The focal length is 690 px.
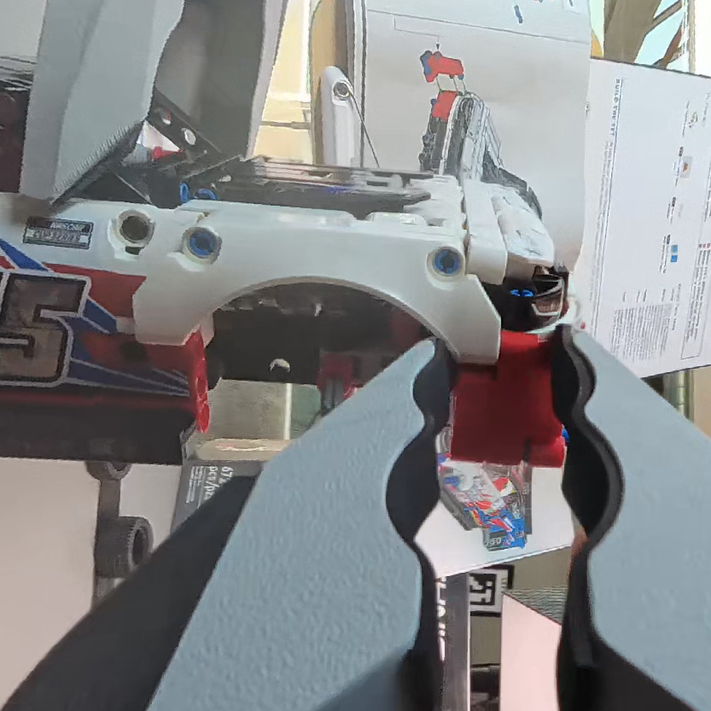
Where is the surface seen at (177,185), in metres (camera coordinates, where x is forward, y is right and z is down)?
(0.171, -0.037, -0.038)

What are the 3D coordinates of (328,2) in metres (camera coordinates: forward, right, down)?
(0.478, -0.009, -0.227)

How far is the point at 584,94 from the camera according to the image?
52.9cm

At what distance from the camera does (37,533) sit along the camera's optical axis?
45.0cm

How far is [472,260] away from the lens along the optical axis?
143mm

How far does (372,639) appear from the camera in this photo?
0.233ft

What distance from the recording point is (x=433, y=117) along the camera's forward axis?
50.1 cm

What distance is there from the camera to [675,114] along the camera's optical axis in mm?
582

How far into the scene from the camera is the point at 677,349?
26.12 inches

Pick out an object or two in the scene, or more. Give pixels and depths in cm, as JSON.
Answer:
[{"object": "car", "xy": [114, 286], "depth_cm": 15.3}, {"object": "instruction booklet", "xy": [486, 29], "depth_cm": 49.4}]

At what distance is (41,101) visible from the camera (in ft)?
0.49
